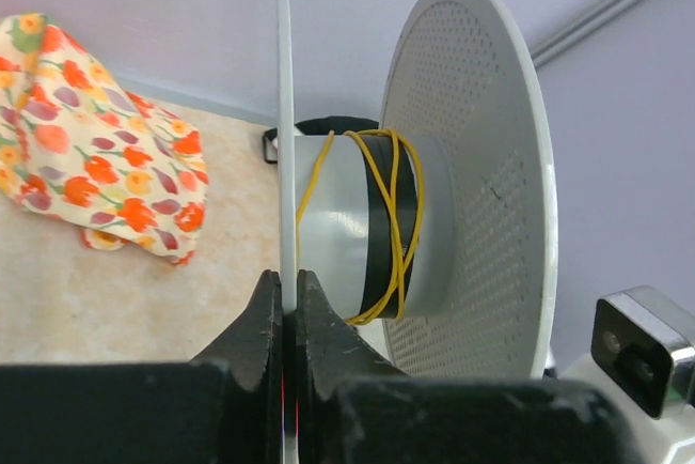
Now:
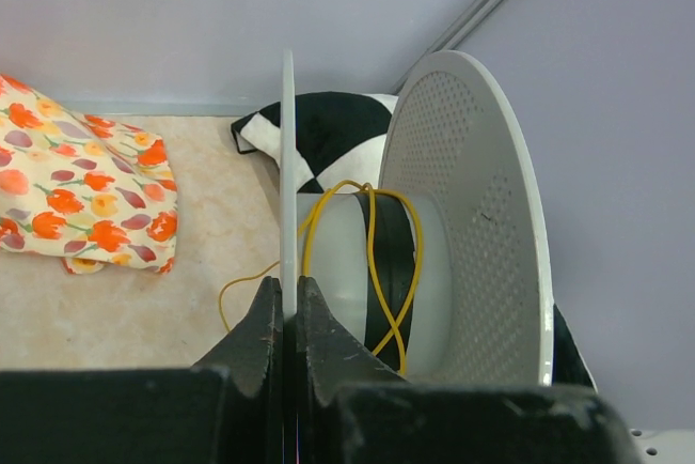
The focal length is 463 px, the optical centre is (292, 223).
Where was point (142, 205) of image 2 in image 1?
[174, 191]
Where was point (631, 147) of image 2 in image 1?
[642, 225]
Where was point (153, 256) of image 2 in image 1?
[175, 245]
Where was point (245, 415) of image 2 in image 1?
on the gripper
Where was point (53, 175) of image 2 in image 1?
[94, 141]
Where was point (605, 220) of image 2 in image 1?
[608, 292]
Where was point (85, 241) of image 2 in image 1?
[114, 215]
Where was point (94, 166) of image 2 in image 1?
[135, 141]
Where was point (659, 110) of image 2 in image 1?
[674, 195]
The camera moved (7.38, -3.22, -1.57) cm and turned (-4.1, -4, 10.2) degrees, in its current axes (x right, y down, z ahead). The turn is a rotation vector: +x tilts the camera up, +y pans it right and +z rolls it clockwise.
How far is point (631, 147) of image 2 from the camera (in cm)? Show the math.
Same point in image 1: (642, 225)
Lens distortion: small
Without the rotation = (642, 225) rotated by (4.1, 4, -10.2) degrees = (690, 122)
Parallax in x = 690 - 631 = 59 px
Pixels from centre = 690 - 292 = 398 px
Depth = (focal length · move right - pixels from centre · move ahead) / parallax = (463 · 7.38 - 398 · (-1.57)) / 59 = (3416.94 - (-624.86)) / 59 = 4041.8 / 59 = 68.5 cm
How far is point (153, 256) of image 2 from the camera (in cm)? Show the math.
Same point in image 1: (175, 245)
Lens distortion: small
Without the rotation = (175, 245) rotated by (4.1, 4, -10.2) degrees = (212, 229)
Parallax in x = 212 - 153 = 59 px
Pixels from centre = 212 - 292 = -80 px
Depth = (focal length · move right - pixels from centre · move ahead) / parallax = (463 · 7.38 - (-80) · (-1.57)) / 59 = (3416.94 - 125.6) / 59 = 3291.34 / 59 = 55.8 cm
